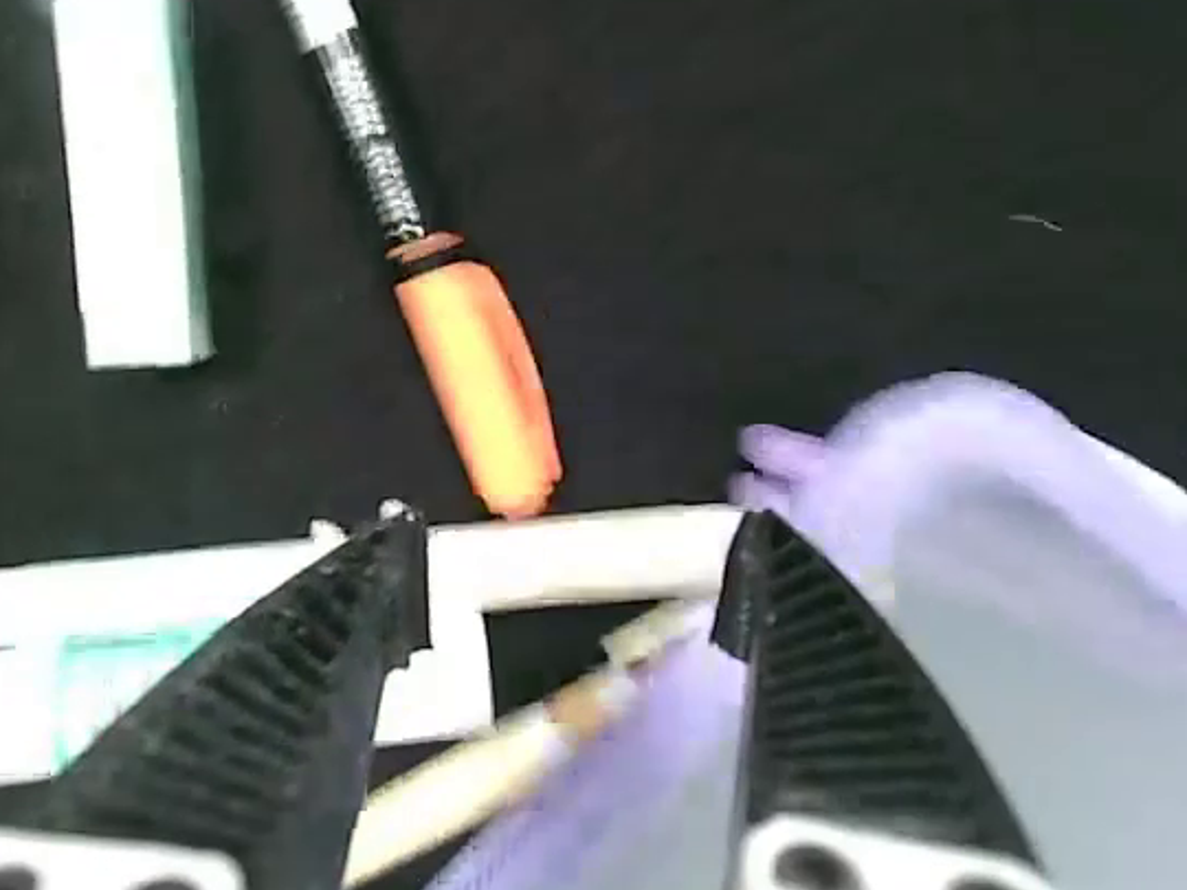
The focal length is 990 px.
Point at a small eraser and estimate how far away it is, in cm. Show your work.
Position in the image: (119, 12)
Opposite edges: (66, 169), (197, 160)
Size in pixels = sqrt((197 - 66)**2 + (169 - 160)**2) = 131 px
Actual size ~ 2.1 cm
Depth = focal length * actual size / size in pixels = 990 * 2.1 / 131 = 15.9 cm
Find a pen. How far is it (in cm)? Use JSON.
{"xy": [467, 330], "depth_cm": 17.5}
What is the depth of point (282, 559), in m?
0.178
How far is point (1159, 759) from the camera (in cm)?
19.3
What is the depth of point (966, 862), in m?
0.079
